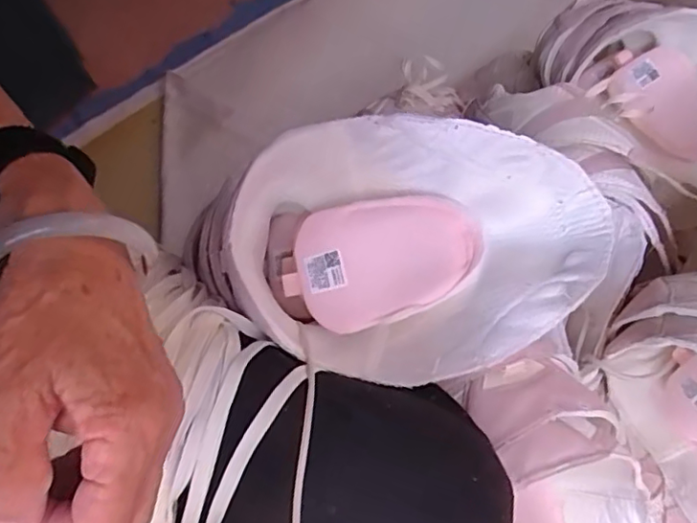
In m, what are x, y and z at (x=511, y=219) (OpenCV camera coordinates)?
(0.103, -0.026, 0.371)

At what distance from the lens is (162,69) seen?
854mm

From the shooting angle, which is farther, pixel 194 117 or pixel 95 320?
pixel 194 117

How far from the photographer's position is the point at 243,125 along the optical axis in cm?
83.3

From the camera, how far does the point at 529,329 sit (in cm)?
33.5

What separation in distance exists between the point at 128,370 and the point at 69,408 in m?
0.022

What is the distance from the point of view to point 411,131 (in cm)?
37.0

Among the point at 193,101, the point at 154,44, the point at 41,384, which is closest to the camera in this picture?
the point at 41,384

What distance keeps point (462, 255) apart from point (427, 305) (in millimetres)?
39

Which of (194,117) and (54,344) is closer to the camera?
(54,344)

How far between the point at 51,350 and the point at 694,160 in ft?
2.036

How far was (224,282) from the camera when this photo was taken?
1.260 ft

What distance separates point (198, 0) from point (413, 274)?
34.83 inches

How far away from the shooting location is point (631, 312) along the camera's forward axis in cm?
46.2

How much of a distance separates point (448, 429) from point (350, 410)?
5.5 centimetres

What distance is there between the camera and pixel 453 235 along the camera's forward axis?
372 millimetres

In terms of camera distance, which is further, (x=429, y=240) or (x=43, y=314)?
(x=429, y=240)

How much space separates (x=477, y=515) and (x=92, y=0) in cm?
110.0

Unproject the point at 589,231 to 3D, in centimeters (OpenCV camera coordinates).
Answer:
(14.5, -1.8, 35.2)

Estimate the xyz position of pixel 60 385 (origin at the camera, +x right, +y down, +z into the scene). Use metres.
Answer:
(-0.095, 0.041, 0.194)

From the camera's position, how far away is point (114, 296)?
0.215 meters

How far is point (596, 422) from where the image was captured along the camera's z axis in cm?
40.7

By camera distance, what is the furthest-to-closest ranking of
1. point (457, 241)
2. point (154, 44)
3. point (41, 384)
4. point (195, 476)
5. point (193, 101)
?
point (154, 44)
point (193, 101)
point (457, 241)
point (195, 476)
point (41, 384)
